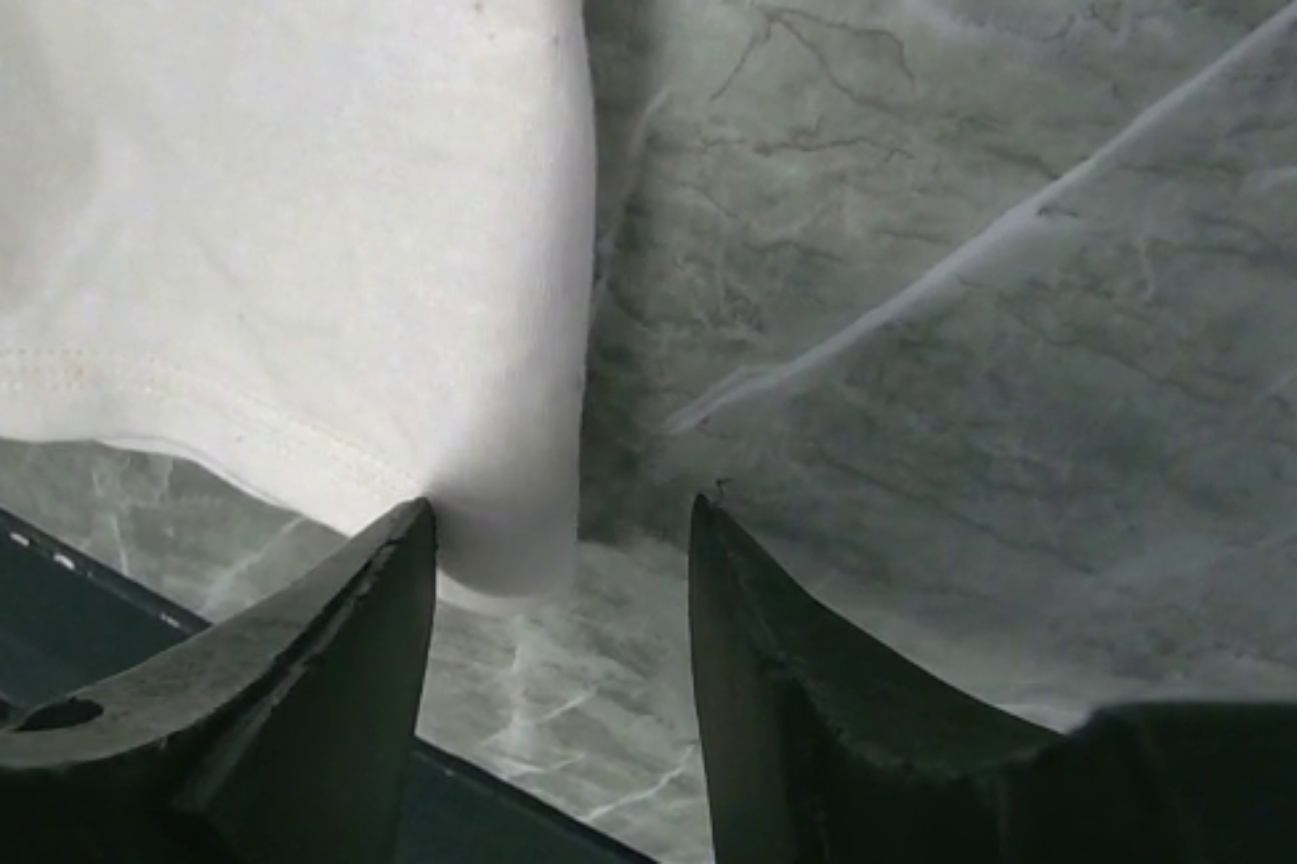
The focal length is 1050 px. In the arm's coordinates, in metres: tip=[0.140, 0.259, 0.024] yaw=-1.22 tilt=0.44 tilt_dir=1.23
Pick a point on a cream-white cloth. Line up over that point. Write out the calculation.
Cream-white cloth: at (158, 99)
Where the gripper would land: (568, 513)
Offset right in the picture ≈ -0.061 m
Offset up in the picture ≈ 0.053 m
Picture right, in the arm's axes = (cos(yaw), sin(yaw)) = (cos(-1.22), sin(-1.22)) = (0.344, -0.939)
Picture up, in the arm's axes = (-sin(yaw), cos(yaw)) = (0.939, 0.344)
Move = offset right * picture right + offset up * picture up = -0.061 * (0.344, -0.939) + 0.053 * (0.939, 0.344) = (0.029, 0.076) m
New position = tip + move = (0.140, 0.259) + (0.029, 0.076) = (0.169, 0.335) m
Distance to move = sqrt(0.029^2 + 0.076^2) = 0.081 m
Lined up already (within 0.02 m)? 0.081 >= 0.02, so no
